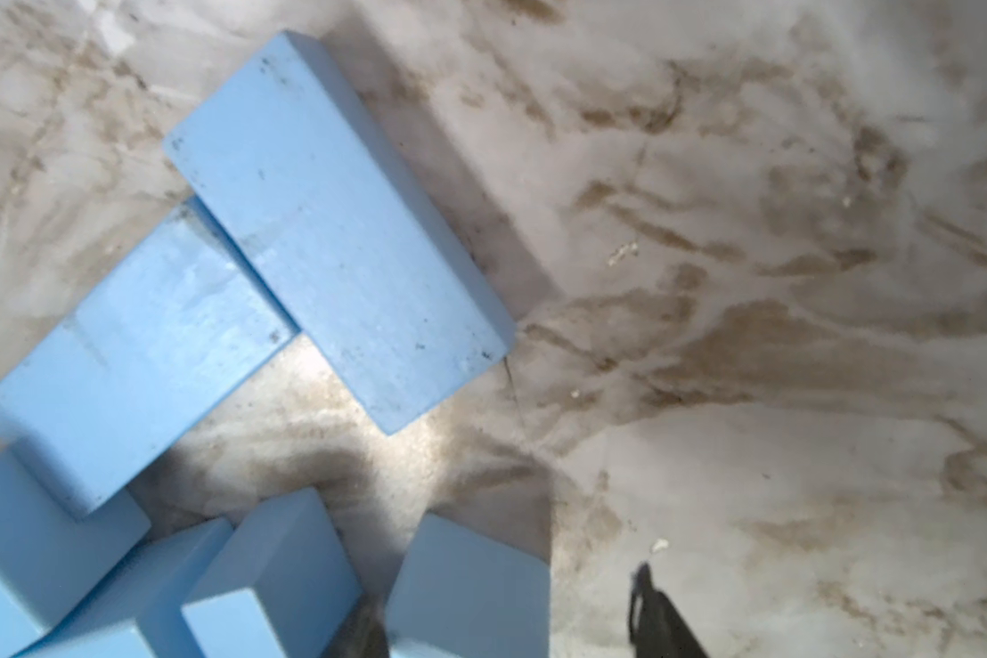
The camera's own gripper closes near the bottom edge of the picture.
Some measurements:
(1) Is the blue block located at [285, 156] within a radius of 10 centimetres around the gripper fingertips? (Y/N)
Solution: Y
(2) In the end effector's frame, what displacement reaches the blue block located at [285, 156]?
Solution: left: 3.8 centimetres, then up: 6.2 centimetres, then forward: 3.2 centimetres
